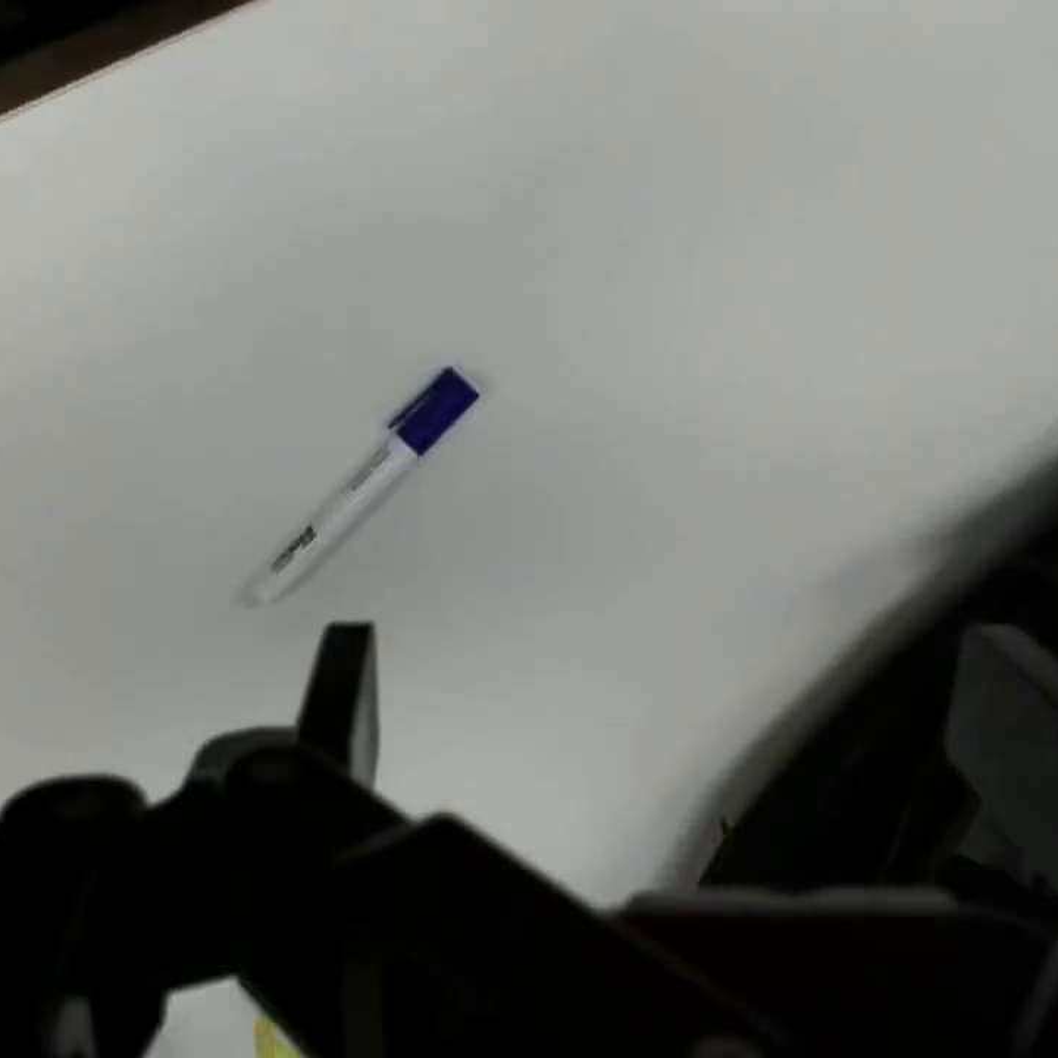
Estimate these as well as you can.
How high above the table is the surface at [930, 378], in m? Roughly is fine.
~0.00 meters
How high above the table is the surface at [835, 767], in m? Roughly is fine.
~0.06 meters
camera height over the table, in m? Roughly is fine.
~0.46 meters
